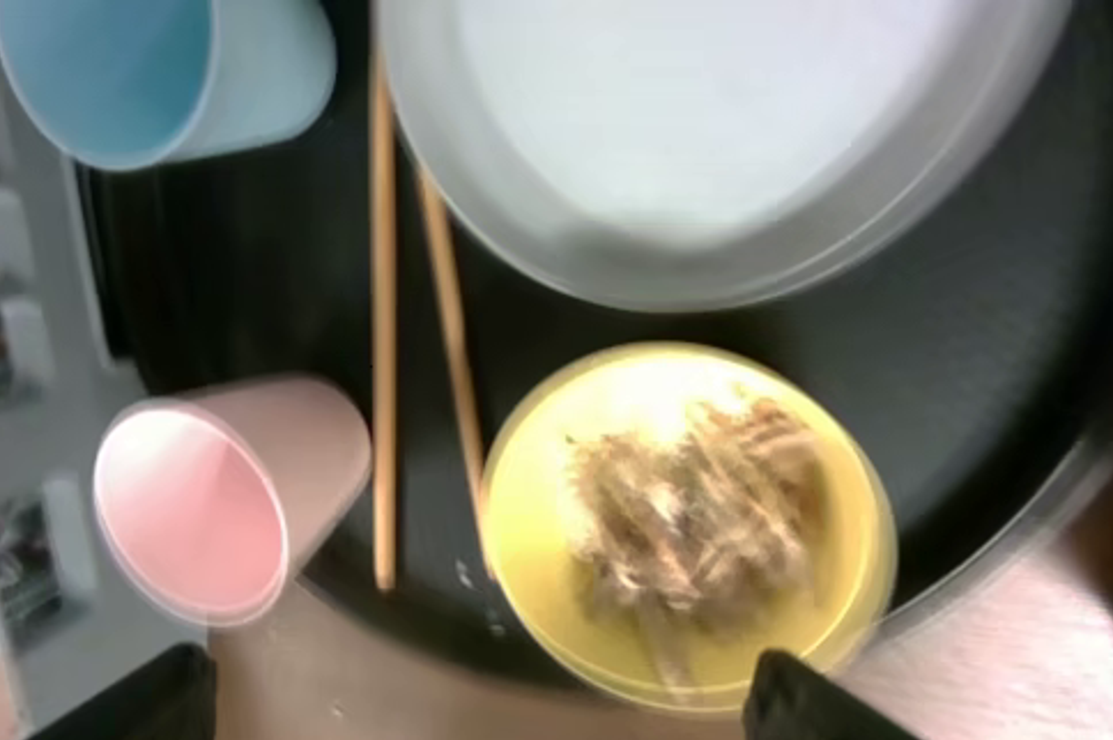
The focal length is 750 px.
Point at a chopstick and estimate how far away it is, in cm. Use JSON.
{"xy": [382, 139], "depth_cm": 27.1}
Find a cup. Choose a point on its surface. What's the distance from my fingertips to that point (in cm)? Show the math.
Where the fingertips would meet: pixel (474, 685), depth ~ 9.5 cm
Cup: pixel (152, 81), depth ~ 23.9 cm
Forward = object depth - fingertip depth = 23.9 - 9.5 = 14.4 cm
Right of the fingertips ~ -10.4 cm
Down from the fingertips ~ -14.1 cm
Distance = sqrt(forward**2 + right**2 + down**2) = sqrt(14.4**2 + (-10.4)**2 + (-14.1)**2) = 22.7 cm
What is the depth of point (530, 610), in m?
0.252
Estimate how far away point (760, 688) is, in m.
0.091
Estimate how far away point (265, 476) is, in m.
0.229
